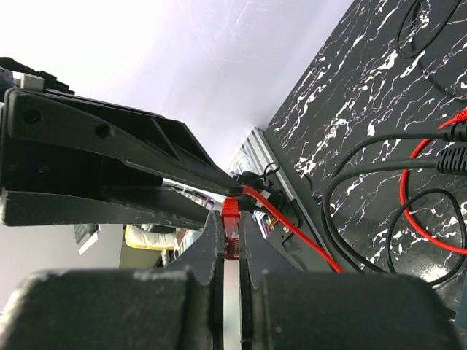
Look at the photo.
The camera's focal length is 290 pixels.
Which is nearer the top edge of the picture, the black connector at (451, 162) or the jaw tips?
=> the black connector at (451, 162)
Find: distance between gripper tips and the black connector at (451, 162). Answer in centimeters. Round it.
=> roughly 11 cm
